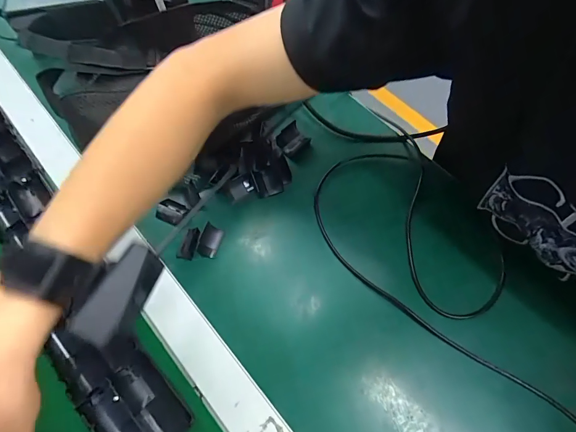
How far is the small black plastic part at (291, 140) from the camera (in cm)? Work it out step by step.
Edges: (286, 156), (309, 137)
Physical size ≈ 3.5 cm
Size in the image = √((309 - 286)² + (156 - 137)²) = 30 px
Focal length ≈ 350 px
Distance from the camera = focal length × physical size / size in the image = 350 × 3.5 / 30 = 40.8 cm
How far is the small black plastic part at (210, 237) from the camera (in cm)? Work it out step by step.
Edges: (216, 227), (203, 256)
Physical size ≈ 3.4 cm
Size in the image = √((216 - 203)² + (256 - 227)²) = 32 px
Distance from the camera = focal length × physical size / size in the image = 350 × 3.4 / 32 = 37.2 cm
